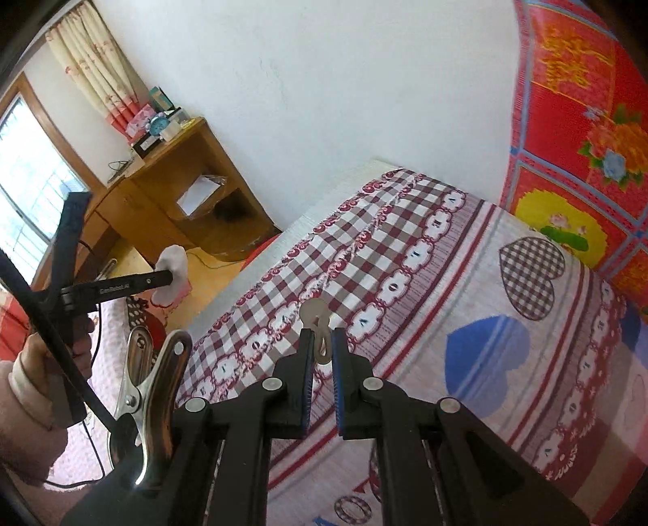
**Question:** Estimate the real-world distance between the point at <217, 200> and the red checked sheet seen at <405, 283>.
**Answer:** around 1083 millimetres

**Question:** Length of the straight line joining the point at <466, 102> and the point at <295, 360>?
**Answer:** around 238 millimetres

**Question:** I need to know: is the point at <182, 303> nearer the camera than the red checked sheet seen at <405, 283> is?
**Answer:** no

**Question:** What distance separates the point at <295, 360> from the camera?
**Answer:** around 98 millimetres

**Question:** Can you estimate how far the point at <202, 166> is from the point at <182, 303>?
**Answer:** around 887 millimetres

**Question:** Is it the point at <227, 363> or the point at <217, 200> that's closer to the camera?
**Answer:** the point at <227, 363>

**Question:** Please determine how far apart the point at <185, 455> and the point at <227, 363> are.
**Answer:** around 168 millimetres

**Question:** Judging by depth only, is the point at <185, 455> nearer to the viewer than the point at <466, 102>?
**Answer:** yes

